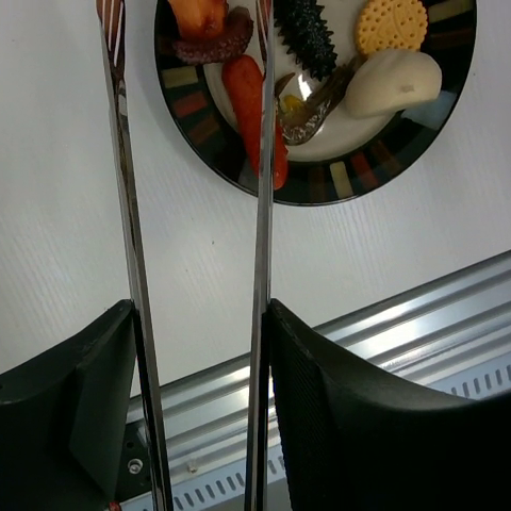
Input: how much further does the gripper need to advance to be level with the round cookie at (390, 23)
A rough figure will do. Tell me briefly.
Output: Around 23 centimeters forward.
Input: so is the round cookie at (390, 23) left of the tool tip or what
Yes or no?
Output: No
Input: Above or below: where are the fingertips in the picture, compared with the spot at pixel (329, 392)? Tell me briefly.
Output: The fingertips appear above the spot at pixel (329, 392) in the picture.
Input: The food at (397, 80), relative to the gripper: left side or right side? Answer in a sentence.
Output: It's right for the food at (397, 80).
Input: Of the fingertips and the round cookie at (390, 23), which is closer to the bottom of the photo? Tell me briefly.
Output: The fingertips are nearer the bottom of the photo than the round cookie at (390, 23).
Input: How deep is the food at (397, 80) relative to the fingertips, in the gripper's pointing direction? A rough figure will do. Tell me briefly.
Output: Close to 17 centimeters.
